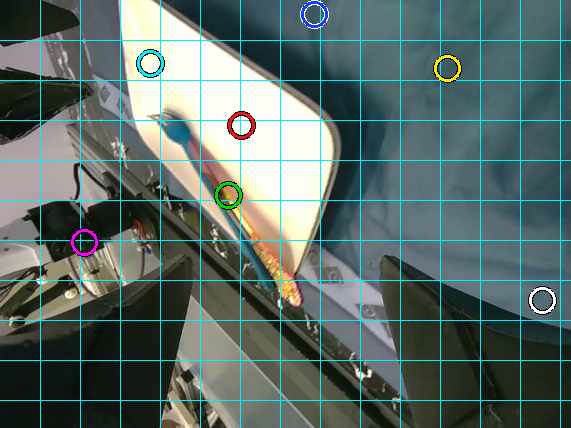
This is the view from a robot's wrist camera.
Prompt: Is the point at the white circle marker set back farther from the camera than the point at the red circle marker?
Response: Nope.

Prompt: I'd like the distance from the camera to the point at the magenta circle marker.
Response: 542 millimetres.

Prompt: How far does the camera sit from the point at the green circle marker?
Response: 305 millimetres.

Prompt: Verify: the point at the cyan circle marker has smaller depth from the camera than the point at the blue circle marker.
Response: Nope.

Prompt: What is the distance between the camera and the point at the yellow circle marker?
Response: 156 millimetres.

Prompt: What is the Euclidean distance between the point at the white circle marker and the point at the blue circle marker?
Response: 190 millimetres.

